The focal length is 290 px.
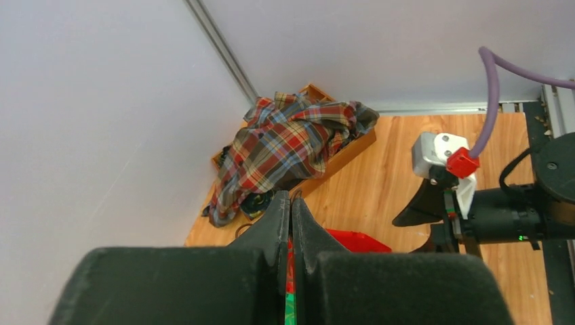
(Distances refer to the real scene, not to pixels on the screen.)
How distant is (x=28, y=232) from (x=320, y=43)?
66.6 centimetres

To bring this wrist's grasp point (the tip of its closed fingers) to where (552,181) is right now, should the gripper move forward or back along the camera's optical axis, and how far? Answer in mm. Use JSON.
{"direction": "forward", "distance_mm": 62}

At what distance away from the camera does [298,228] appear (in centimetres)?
9.8

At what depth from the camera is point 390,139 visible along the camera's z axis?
0.671 m

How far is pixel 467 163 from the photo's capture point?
243 millimetres

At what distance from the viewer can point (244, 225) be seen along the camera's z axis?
0.680 meters

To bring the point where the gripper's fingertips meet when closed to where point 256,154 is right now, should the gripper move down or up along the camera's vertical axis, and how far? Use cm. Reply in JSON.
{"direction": "up", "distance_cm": 4.2}

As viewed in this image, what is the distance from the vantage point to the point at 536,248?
0.995 feet

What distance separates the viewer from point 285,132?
0.579 meters

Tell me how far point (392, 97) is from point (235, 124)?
17.63 inches

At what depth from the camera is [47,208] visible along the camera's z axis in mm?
465

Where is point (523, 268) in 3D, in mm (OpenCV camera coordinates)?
(357, 160, 448)

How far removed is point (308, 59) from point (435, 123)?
0.342 m

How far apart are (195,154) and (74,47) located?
0.330 m

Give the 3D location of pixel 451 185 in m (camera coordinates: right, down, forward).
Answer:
(0.142, 0.018, 0.262)

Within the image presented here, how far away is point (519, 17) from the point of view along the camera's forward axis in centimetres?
53.1

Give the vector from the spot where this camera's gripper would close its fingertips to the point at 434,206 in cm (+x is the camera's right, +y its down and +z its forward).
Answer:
(17.7, 3.3, 21.2)

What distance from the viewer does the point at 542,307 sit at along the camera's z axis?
0.415 metres

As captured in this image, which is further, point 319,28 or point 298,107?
point 319,28

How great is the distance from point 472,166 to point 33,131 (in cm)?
58.8

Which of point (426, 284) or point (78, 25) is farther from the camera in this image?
point (78, 25)

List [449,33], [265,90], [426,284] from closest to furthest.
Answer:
[426,284] < [449,33] < [265,90]

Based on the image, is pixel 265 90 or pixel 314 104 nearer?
pixel 314 104

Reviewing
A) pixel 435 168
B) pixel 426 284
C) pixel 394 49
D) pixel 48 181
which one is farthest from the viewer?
pixel 394 49

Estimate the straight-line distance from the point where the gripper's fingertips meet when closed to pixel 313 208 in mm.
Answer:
501

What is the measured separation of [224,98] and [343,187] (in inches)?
16.66

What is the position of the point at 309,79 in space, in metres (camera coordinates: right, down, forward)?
(0.046, -0.236, 0.802)
